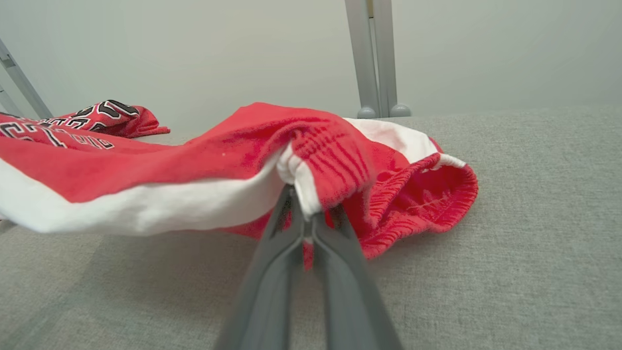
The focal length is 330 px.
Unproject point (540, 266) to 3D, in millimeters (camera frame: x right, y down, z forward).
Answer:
(128, 51, 188)

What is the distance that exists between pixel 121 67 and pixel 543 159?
0.874 m

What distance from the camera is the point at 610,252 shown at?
0.187m

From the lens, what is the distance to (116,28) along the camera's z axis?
71.5 centimetres

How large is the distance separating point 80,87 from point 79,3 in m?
0.246

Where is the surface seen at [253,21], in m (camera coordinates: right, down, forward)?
(-0.113, -0.301, 0.625)

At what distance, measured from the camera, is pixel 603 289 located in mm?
172

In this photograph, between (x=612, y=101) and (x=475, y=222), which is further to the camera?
(x=612, y=101)

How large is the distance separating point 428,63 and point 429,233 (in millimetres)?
462

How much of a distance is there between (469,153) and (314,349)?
0.204 meters

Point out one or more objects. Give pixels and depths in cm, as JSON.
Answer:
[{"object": "desk", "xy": [535, 256], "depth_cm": 19.4}]

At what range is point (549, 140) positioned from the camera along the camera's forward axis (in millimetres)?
279

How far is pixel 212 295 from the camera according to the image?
0.216 m

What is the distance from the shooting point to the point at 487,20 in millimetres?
526

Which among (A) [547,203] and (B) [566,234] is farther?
(A) [547,203]

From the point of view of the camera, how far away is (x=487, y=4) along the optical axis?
512mm

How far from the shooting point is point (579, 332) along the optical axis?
15.9cm

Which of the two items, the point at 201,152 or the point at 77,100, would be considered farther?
the point at 77,100
